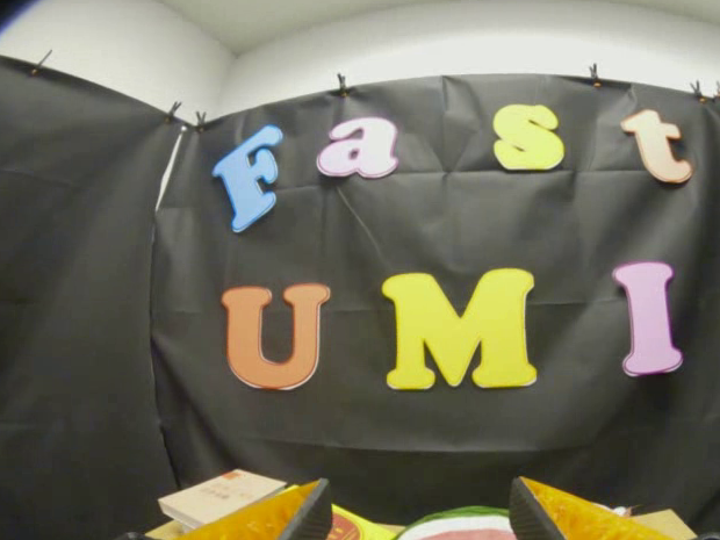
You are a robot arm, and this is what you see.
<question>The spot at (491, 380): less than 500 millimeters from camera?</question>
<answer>No.</answer>
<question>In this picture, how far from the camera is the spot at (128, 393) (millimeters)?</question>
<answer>941 millimeters.</answer>
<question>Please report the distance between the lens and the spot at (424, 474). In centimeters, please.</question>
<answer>75.4 centimeters.</answer>
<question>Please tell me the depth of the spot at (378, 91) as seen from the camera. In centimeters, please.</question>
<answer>109.9 centimeters.</answer>
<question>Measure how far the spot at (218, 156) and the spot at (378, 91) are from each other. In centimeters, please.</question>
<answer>59.8 centimeters.</answer>
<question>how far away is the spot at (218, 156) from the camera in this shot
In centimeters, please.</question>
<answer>122.7 centimeters.</answer>
